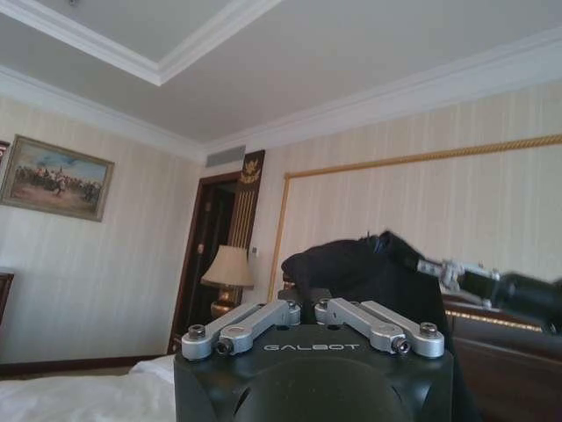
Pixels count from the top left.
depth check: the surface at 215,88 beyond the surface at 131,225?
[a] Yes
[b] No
b
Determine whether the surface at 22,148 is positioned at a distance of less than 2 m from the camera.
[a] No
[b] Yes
a
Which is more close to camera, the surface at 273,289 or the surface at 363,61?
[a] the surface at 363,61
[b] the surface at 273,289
a
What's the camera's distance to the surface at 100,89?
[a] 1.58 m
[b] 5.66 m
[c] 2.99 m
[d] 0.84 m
c
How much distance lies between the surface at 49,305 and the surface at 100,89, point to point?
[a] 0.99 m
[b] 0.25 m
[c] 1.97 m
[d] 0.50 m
c
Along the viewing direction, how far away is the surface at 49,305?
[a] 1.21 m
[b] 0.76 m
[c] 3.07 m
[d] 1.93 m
c
